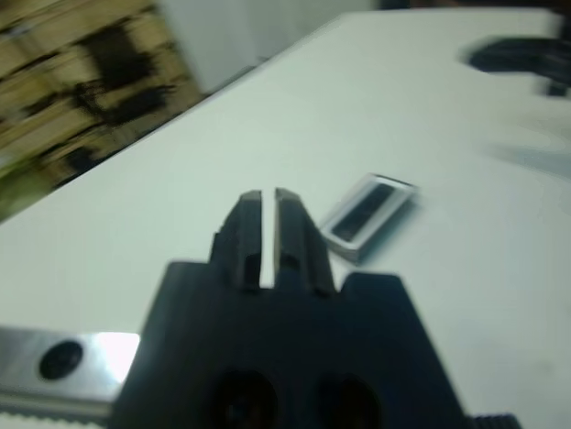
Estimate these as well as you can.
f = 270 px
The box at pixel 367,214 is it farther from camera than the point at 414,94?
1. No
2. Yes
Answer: 1.
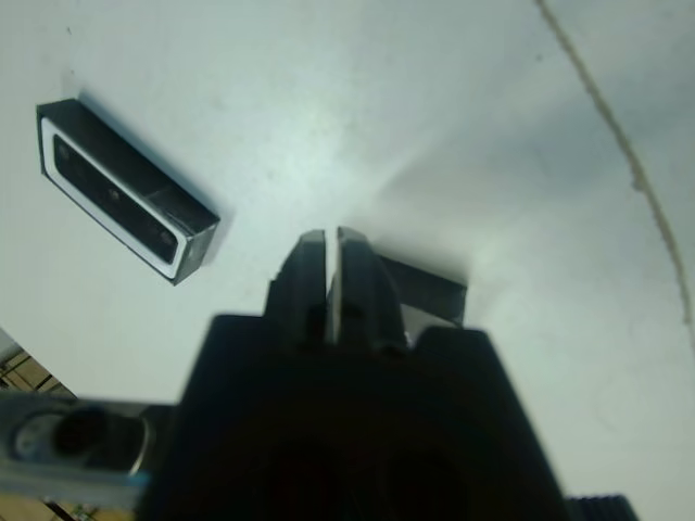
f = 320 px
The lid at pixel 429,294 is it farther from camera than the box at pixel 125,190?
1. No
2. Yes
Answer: 1.
